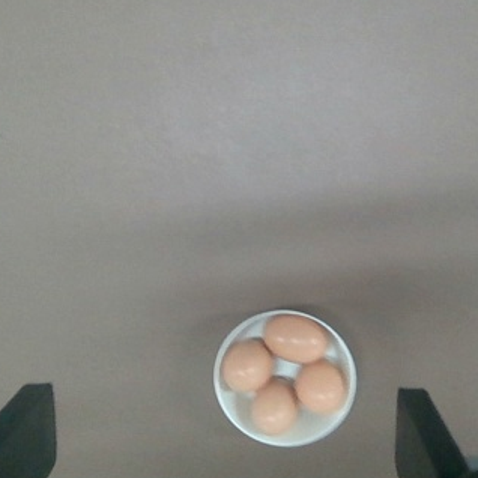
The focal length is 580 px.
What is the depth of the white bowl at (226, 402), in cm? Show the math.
Real span: about 12.4 cm
Edge pixels: (214, 378), (356, 378)
Span in the image = 356 - 214 = 142 px
Depth = focal length * real span / span in the image = 580 * 12.4 / 142 = 50.6 cm
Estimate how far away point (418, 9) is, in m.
0.515
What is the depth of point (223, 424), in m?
0.548
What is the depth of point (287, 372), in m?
0.528
